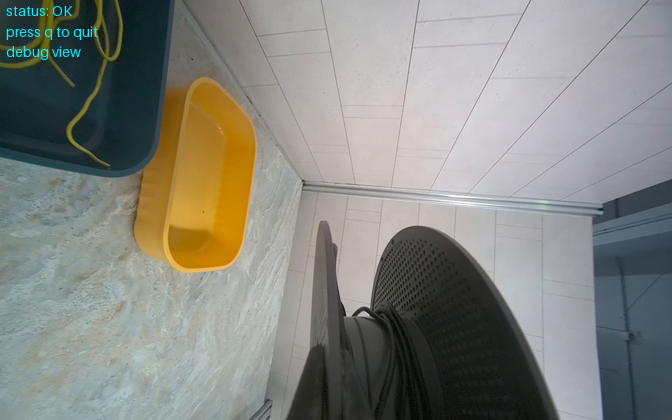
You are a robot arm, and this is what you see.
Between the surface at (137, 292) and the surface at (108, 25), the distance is 28.8 cm.
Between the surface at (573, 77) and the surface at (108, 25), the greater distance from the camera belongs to the surface at (573, 77).
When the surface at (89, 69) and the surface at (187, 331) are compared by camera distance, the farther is the surface at (187, 331).
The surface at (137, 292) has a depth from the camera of 31.3 cm.
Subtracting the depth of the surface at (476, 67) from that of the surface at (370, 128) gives 19.1 cm.
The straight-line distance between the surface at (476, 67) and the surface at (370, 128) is 23.4 cm.
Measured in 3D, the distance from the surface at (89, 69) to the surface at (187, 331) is 36.2 cm.
